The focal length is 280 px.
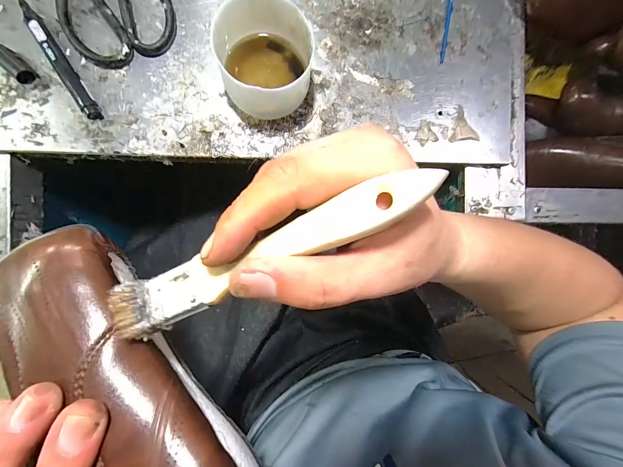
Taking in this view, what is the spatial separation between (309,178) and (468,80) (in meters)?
0.349

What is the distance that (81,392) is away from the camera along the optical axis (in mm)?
119

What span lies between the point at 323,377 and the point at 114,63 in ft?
1.349

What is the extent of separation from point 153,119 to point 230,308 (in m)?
0.270

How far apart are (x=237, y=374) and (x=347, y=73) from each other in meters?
0.409

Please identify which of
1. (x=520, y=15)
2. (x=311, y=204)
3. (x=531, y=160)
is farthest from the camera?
(x=531, y=160)

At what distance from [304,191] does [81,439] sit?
0.128 meters

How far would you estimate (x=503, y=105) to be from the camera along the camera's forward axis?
350 millimetres

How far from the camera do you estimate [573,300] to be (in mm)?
209

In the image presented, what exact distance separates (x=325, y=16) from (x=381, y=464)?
44.2 cm

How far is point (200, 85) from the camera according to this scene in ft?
0.993

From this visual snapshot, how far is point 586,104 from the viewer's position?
15.56 inches

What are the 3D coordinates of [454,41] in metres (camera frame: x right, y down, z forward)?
(0.173, -0.232, 0.339)

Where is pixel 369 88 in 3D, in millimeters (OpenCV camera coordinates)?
(67, -168, 325)

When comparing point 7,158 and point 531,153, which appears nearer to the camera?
point 7,158

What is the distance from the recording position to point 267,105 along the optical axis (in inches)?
10.74

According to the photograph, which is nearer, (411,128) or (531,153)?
(411,128)

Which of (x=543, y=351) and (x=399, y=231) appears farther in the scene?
(x=543, y=351)

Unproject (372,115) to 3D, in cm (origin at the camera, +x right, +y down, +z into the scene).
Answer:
(7.1, -13.6, 32.5)

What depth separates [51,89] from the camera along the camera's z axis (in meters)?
0.284

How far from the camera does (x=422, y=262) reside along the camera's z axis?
0.412 feet

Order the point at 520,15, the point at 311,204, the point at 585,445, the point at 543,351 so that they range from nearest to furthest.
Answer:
the point at 311,204 → the point at 585,445 → the point at 543,351 → the point at 520,15

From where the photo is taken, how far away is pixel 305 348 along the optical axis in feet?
1.275
